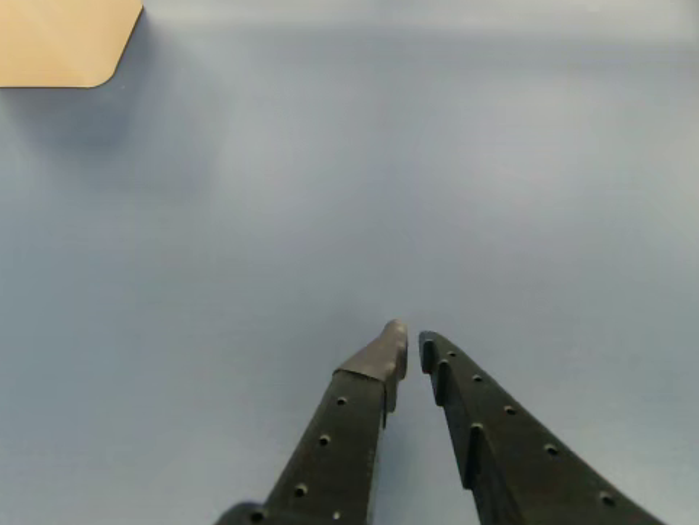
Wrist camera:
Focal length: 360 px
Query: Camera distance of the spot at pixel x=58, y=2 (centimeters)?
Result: 20.1
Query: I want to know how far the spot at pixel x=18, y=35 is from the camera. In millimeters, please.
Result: 205
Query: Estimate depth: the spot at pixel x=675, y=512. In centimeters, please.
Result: 15.8
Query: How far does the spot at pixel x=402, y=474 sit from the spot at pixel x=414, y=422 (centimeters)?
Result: 2.0
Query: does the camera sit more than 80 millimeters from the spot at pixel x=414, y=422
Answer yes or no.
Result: yes
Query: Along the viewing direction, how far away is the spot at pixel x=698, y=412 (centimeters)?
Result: 16.8
